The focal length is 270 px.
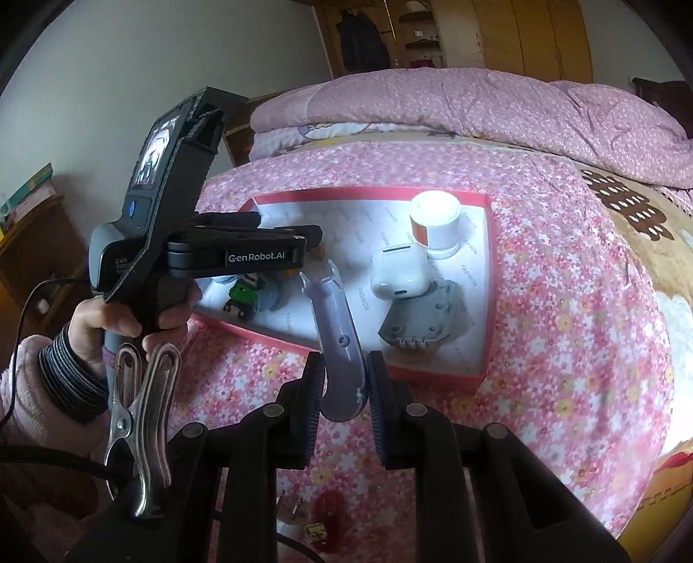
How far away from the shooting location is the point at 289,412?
0.081 metres

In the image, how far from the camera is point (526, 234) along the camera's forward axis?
19.4 cm

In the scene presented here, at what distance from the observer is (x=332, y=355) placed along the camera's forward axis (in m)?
0.117

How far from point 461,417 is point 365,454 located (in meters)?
0.063

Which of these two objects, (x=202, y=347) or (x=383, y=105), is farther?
(x=383, y=105)

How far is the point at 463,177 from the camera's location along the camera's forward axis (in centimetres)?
29.9

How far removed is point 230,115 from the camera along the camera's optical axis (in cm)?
11.2

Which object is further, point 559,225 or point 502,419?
point 559,225

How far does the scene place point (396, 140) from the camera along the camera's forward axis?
2.031 feet

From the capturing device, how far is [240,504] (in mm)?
42

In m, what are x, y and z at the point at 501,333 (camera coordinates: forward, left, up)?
(0.162, -0.108, -0.030)

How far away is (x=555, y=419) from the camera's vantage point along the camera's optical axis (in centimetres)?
11.1

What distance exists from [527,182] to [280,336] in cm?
38.3

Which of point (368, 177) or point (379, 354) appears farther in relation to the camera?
point (368, 177)

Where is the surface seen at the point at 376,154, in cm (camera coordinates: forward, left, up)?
(45.8, -5.6, 25.8)

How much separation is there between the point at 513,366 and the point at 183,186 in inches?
8.64

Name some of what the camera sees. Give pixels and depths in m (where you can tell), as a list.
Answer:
- jar [435,225]: 0.185 m
- earbud case [401,273]: 0.185 m
- tray [485,277]
- pale lilac plastic handle [336,329]: 0.123 m

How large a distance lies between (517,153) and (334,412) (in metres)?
0.547
